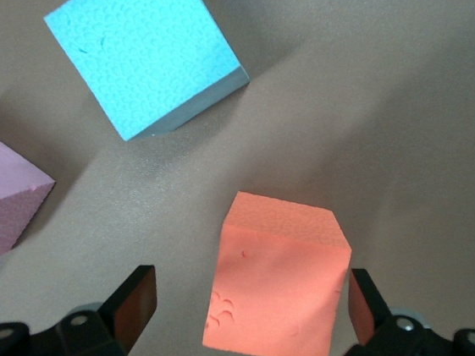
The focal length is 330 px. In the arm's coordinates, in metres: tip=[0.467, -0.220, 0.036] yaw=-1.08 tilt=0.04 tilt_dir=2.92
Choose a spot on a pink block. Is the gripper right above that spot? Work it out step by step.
Pink block: at (25, 186)
Where the gripper would land: (253, 284)
Offset right in the picture ~ -0.128 m
Offset up in the picture ~ 0.048 m
Picture right, in the arm's axes = (cos(yaw), sin(yaw)) = (cos(-1.08), sin(-1.08)) = (0.471, -0.882)
Picture up, in the arm's axes = (-sin(yaw), cos(yaw)) = (0.882, 0.471)
Move = offset right * picture right + offset up * picture up = -0.128 * (0.471, -0.882) + 0.048 * (0.882, 0.471) = (-0.018, 0.136) m
New position = tip + move = (0.467, -0.220) + (-0.018, 0.136) = (0.449, -0.084) m
Length of the move = sqrt((-0.018)**2 + 0.136**2) = 0.137 m
Lined up (within 0.02 m)? 0.137 >= 0.02, so no
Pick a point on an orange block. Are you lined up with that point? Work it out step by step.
Orange block: at (284, 252)
Where the gripper would land: (253, 284)
Offset right in the picture ~ 0.016 m
Offset up in the picture ~ 0.024 m
Picture right, in the arm's axes = (cos(yaw), sin(yaw)) = (cos(-1.08), sin(-1.08)) = (0.471, -0.882)
Picture up, in the arm's axes = (-sin(yaw), cos(yaw)) = (0.882, 0.471)
Move = offset right * picture right + offset up * picture up = 0.016 * (0.471, -0.882) + 0.024 * (0.882, 0.471) = (0.029, -0.003) m
New position = tip + move = (0.467, -0.220) + (0.029, -0.003) = (0.496, -0.223) m
Length of the move = sqrt(0.029**2 + (-0.003)**2) = 0.029 m
Lined up (within 0.02 m)? 0.029 >= 0.02, so no
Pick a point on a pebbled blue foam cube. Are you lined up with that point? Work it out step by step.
Pebbled blue foam cube: at (140, 35)
Where the gripper would land: (253, 284)
Offset right in the picture ~ -0.042 m
Offset up in the picture ~ 0.117 m
Picture right, in the arm's axes = (cos(yaw), sin(yaw)) = (cos(-1.08), sin(-1.08)) = (0.471, -0.882)
Picture up, in the arm's axes = (-sin(yaw), cos(yaw)) = (0.882, 0.471)
Move = offset right * picture right + offset up * picture up = -0.042 * (0.471, -0.882) + 0.117 * (0.882, 0.471) = (0.083, 0.092) m
New position = tip + move = (0.467, -0.220) + (0.083, 0.092) = (0.550, -0.128) m
Length of the move = sqrt(0.083**2 + 0.092**2) = 0.124 m
Lined up (within 0.02 m)? 0.124 >= 0.02, so no
